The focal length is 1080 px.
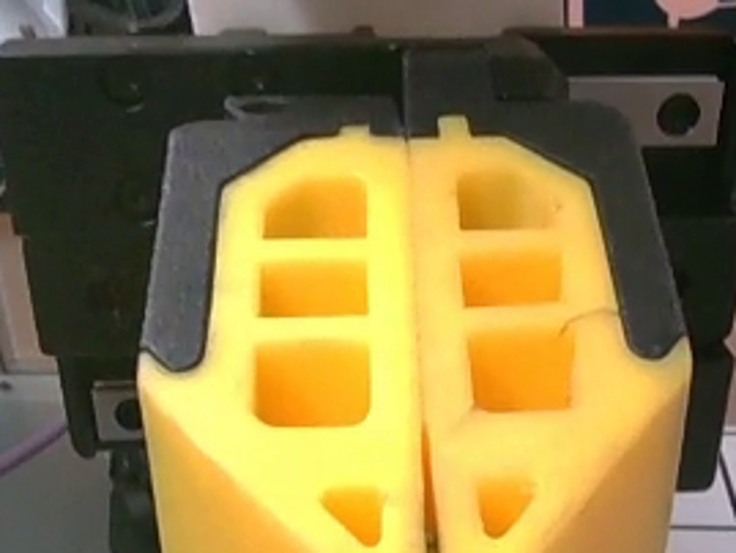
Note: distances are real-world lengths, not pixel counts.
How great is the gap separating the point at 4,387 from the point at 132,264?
64.0cm

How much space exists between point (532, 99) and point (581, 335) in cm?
3.9

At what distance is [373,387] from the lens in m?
0.094

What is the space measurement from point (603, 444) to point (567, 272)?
0.021m

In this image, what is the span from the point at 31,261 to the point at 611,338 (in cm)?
8.5

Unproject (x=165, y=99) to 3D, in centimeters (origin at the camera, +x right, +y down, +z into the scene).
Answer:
(-2.5, -2.2, 14.1)

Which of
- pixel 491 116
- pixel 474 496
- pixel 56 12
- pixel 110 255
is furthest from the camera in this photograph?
pixel 56 12

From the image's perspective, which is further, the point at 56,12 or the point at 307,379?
the point at 56,12

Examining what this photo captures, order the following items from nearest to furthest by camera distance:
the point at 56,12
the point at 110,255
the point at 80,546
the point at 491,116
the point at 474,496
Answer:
the point at 474,496, the point at 491,116, the point at 110,255, the point at 56,12, the point at 80,546

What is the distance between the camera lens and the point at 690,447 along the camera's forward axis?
0.155 metres

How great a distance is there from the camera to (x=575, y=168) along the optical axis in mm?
116

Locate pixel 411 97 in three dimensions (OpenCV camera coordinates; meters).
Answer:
(0.005, -0.020, 0.127)

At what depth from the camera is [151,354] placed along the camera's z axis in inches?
3.84

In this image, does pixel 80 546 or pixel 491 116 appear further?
pixel 80 546

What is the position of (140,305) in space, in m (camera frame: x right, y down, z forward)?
(-0.032, 0.004, 0.153)

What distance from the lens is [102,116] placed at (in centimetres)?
14.1

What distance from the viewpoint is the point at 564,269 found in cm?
10.5

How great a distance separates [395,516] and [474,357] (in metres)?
0.020

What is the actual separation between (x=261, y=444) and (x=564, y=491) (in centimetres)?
2.5

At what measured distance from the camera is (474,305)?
0.108 metres

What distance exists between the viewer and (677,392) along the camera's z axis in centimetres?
9.4

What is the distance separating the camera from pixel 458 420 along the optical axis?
0.300ft
